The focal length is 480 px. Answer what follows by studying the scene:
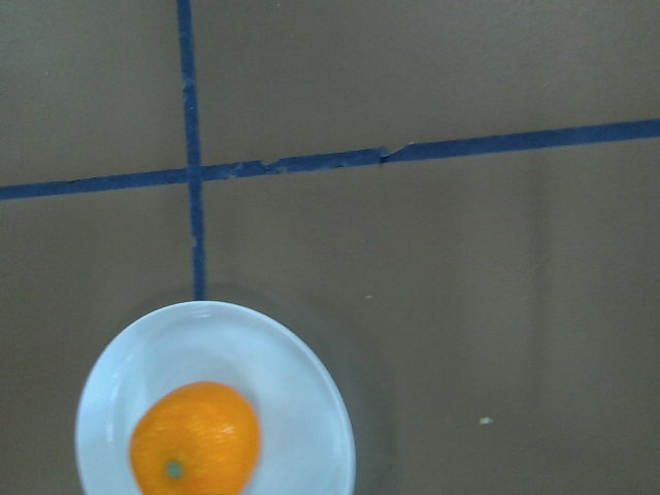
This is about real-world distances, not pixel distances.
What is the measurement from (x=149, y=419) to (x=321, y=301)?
138mm

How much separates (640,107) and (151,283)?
325 millimetres

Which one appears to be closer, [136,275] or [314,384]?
[314,384]

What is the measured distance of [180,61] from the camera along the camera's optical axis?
32.8 cm

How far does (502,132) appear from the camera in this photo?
0.932ft

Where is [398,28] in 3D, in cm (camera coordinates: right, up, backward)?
(4.2, 13.6, -29.8)

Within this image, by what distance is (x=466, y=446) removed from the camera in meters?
0.29

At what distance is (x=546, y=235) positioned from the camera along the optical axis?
11.01 inches

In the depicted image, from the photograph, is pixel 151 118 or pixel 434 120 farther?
pixel 151 118

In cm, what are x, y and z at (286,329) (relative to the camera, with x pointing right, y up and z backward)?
(-2.9, -5.5, -31.1)

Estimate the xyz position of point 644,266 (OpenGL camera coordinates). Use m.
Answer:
(0.177, -0.012, -0.269)

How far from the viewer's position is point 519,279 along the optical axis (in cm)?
28.3

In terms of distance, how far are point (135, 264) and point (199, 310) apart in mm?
62

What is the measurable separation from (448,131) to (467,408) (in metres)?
0.17

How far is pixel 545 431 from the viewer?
0.28 meters

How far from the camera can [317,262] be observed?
30.9cm

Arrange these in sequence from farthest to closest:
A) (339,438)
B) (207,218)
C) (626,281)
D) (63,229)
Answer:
(63,229) → (207,218) → (339,438) → (626,281)

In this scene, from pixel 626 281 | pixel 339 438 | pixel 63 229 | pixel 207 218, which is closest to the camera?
pixel 626 281

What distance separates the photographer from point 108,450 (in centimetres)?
33.6

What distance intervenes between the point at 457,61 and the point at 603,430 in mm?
234

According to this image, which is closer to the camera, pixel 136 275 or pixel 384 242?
pixel 384 242

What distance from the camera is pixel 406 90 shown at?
0.973 ft

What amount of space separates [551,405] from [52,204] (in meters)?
0.36
